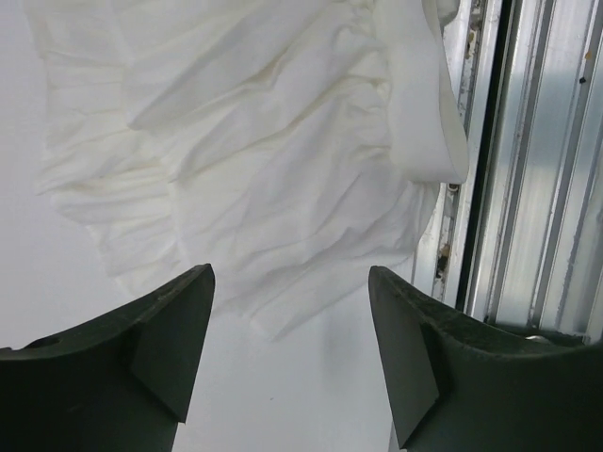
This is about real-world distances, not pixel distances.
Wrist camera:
Query: What is the Euclidean distance between point (338, 364) and point (494, 184)?
Result: 0.183 m
Query: What is the Euclidean distance between point (243, 61) and point (286, 242)?
Result: 0.138 m
Query: What is the Euclidean distance between point (209, 38) and point (366, 143)?
Result: 0.139 m
Query: Does point (494, 184) or point (286, 242) sit farther from the camera?
Result: point (286, 242)
Query: the depth at point (366, 143)?
Result: 0.262 m
Query: depth from camera for point (243, 61)
Result: 0.268 m
Query: How much distance separates the camera from point (338, 364)?
Result: 0.304 m
Query: Determine whether point (209, 38) is positioned at a distance of less than 0.6 m from the camera.
Result: yep
